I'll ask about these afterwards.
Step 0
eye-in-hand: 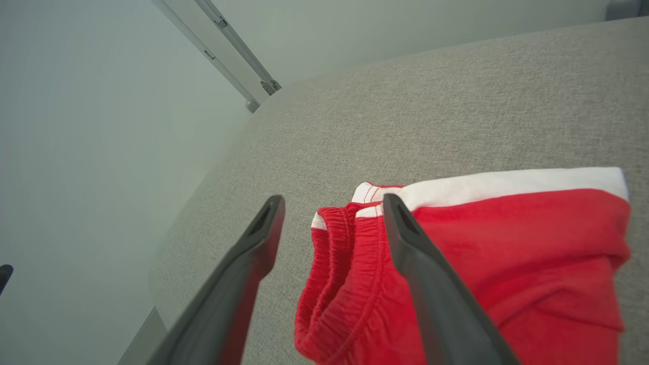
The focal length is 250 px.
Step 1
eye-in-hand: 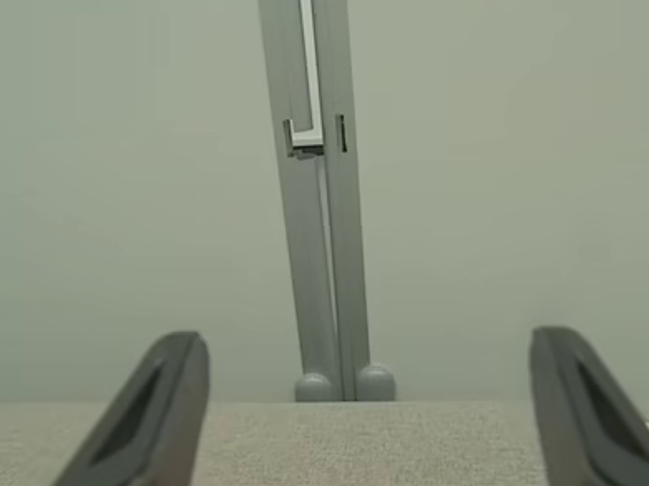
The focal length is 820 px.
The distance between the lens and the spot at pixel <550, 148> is 578 mm.
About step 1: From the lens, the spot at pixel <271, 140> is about 592 mm away.
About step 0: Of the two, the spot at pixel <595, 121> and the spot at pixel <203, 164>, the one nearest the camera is the spot at pixel <595, 121>.
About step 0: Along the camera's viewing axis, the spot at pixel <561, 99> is 163 mm out.
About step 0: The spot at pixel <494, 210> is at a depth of 146 mm.
